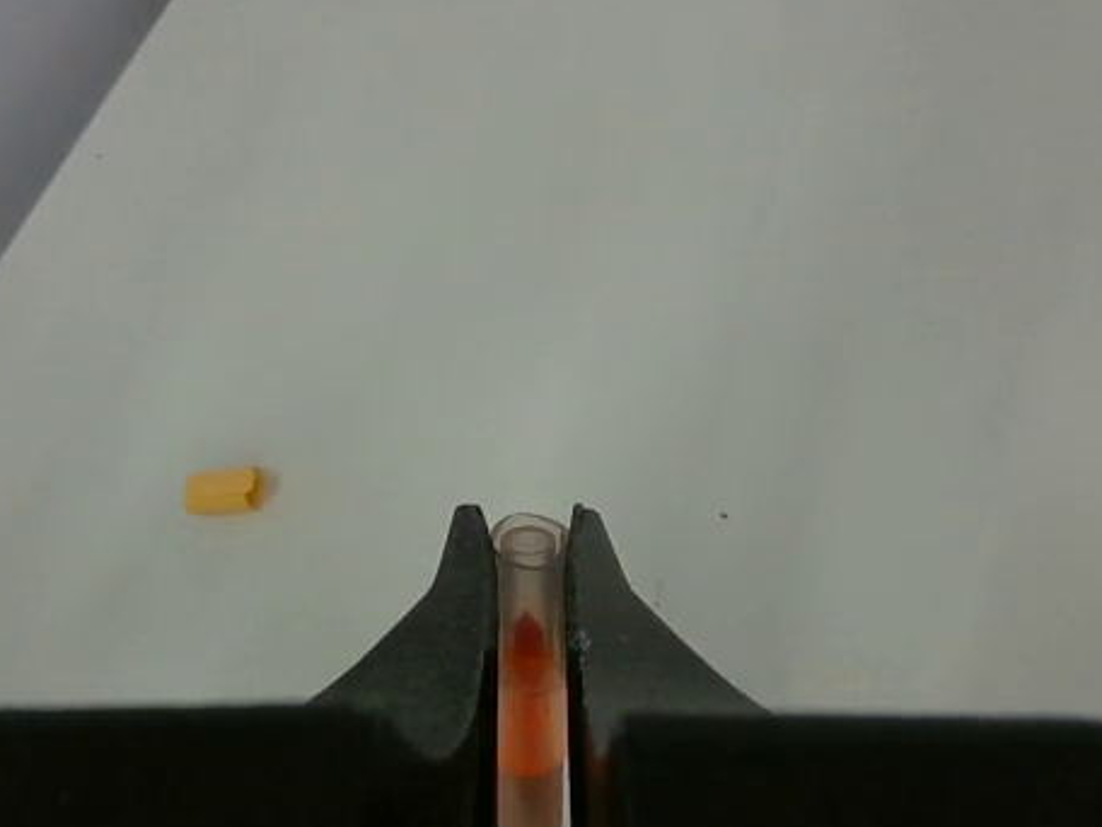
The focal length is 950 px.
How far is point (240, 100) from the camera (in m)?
0.666
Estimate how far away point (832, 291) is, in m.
0.459
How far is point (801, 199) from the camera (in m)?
0.490
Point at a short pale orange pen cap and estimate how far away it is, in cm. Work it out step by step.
Pixel: (233, 489)
Opposite edges: (184, 490), (264, 490)
Apparent span = 264 - 184 = 80 px
Actual span ≈ 4.3 cm
Distance = focal length * actual span / apparent span = 950 * 4.3 / 80 = 51.1 cm
